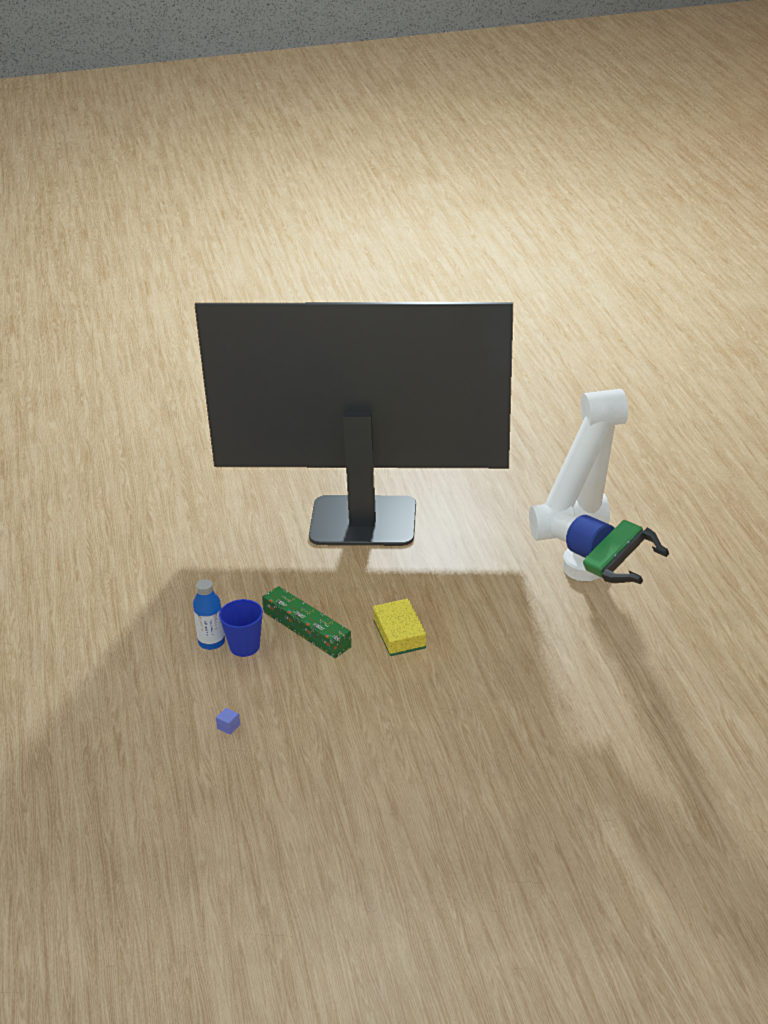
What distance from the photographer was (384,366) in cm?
274.9

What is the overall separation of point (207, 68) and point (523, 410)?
2702 mm

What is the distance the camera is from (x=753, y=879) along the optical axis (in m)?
2.189

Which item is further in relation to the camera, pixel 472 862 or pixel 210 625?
pixel 210 625

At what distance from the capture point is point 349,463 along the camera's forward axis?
285.6 centimetres

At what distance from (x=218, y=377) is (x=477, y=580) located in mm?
653

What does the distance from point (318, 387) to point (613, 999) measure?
4.260 feet

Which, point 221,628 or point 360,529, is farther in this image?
point 360,529

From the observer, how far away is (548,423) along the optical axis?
326.8 centimetres

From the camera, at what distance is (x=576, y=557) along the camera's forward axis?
9.148 feet

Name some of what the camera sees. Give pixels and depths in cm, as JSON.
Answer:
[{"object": "cube", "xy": [228, 721], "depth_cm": 246.4}, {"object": "box", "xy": [307, 622], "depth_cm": 265.4}]

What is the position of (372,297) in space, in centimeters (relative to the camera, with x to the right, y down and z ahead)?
(-3.1, -57.9, 380.4)

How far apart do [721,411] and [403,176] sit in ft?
5.295

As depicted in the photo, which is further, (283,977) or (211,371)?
(211,371)

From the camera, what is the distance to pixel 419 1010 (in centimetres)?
201.8

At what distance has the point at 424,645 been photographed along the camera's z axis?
2.640 meters

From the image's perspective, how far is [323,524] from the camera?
295.8 cm

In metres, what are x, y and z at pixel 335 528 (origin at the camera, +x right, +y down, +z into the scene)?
(-0.101, 0.034, 2.945)
